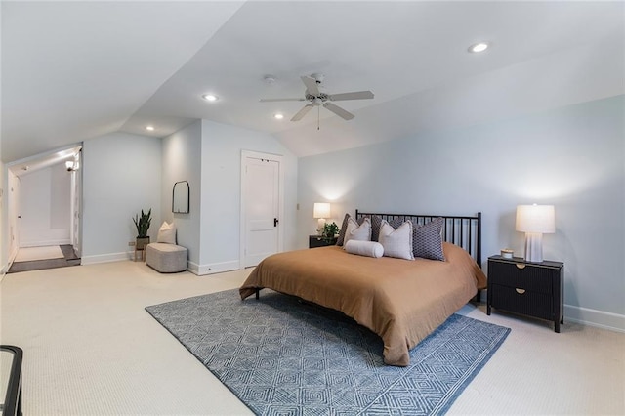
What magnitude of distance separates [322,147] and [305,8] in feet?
12.2

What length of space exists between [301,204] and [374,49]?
13.6ft

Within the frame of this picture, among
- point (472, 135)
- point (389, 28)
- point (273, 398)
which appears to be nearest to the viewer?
point (273, 398)

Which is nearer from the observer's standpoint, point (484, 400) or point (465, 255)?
point (484, 400)

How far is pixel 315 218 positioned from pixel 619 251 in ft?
13.9

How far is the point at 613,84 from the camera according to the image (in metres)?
2.82

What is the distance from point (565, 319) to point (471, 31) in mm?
3146

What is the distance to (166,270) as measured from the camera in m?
5.03

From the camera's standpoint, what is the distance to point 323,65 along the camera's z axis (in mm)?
2895

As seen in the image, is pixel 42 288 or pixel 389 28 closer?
pixel 389 28

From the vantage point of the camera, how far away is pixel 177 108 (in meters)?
4.34

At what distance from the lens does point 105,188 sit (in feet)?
19.4

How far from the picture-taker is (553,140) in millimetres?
3260

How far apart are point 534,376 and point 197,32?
3529mm

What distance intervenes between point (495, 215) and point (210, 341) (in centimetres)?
360

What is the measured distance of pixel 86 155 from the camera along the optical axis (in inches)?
223

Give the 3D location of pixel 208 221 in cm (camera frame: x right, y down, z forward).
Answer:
(-182, 23, 504)

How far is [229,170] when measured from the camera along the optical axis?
17.5 feet

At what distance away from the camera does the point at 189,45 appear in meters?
2.32

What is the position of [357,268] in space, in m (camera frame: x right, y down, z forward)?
(0.46, 0.60, 2.91)

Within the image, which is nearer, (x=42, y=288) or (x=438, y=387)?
(x=438, y=387)

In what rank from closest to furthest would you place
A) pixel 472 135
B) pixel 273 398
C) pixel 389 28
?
pixel 273 398, pixel 389 28, pixel 472 135

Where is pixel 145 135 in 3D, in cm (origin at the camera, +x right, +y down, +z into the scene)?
(-361, -158, 626)
